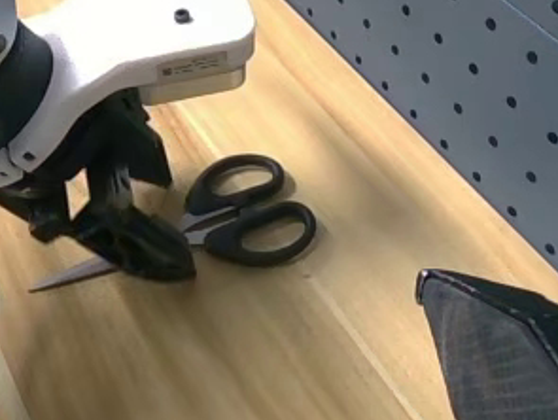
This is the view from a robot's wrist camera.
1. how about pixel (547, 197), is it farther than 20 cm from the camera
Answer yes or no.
yes
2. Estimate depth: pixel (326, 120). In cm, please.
40.9 cm
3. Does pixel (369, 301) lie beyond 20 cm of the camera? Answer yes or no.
yes
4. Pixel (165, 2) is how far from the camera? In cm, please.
25.8 cm
